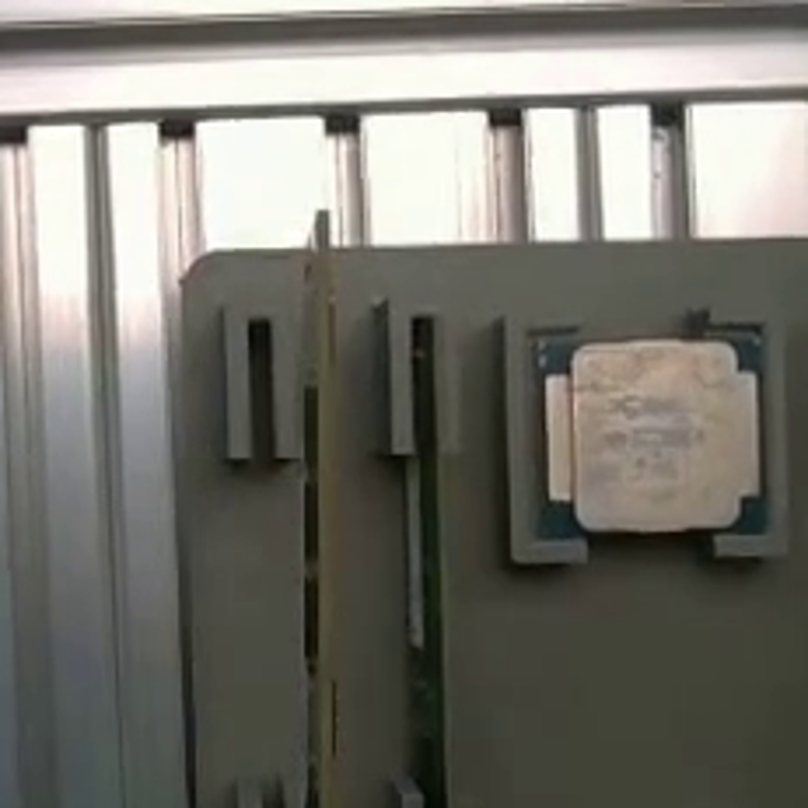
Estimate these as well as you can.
Does a 74 millimetres opening suffice to grasp the square silver processor chip across its width? (yes/no)
yes
what is distance of the square silver processor chip to the camera
313 millimetres
